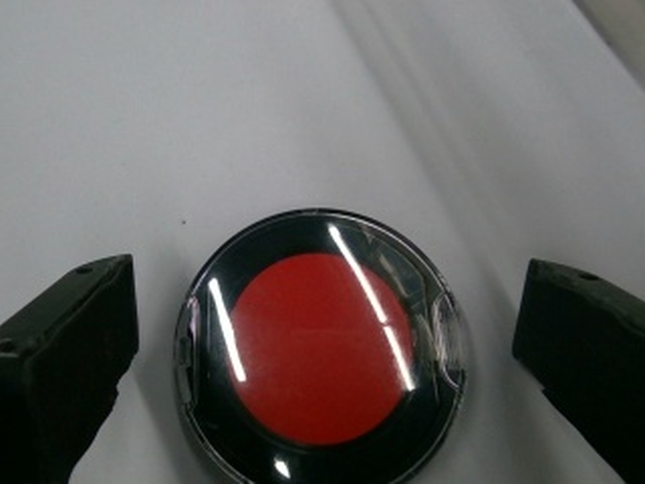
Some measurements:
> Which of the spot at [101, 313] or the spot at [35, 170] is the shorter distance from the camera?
The spot at [101, 313].
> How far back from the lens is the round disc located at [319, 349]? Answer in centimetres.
9.3 centimeters.
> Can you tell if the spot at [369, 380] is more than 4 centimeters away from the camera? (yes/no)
Yes.
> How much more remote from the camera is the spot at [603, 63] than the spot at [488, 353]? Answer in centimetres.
2.4 centimeters.
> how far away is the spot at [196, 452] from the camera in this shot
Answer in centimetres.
9.3 centimeters.
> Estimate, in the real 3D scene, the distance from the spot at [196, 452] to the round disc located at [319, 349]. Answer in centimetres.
3.6 centimeters.
